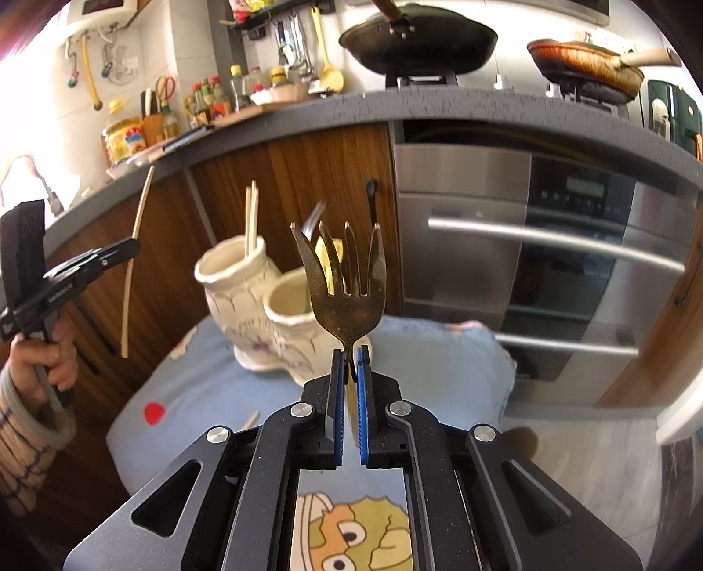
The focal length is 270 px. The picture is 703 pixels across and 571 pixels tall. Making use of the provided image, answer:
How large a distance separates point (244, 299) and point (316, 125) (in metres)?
0.267

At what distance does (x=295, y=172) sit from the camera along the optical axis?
43.0 centimetres

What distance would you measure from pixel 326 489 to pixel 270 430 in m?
0.196

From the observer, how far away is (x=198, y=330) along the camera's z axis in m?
0.391

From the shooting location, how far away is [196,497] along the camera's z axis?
1.62 inches

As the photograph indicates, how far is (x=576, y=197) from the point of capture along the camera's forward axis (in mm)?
273

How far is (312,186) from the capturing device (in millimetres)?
436

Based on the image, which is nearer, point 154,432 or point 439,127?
point 154,432

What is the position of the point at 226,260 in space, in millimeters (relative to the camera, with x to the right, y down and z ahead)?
(-146, -35, 290)

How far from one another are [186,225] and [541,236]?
2.285 ft

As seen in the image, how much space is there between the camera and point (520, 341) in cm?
41.6

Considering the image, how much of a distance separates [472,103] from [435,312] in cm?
37.9

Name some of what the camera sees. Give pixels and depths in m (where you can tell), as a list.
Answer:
- brass fork (346, 286): 0.120 m
- pale stick (250, 420): 0.268 m
- steel oven (550, 246)
- blue cloth (198, 386): 0.308 m

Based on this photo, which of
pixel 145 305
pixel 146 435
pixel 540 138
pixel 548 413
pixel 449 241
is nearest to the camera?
pixel 146 435

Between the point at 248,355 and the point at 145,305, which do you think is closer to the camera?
the point at 248,355

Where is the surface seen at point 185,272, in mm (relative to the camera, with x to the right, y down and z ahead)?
(-397, -42, 559)

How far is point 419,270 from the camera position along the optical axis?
0.466 m

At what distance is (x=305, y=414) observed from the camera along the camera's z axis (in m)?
0.075
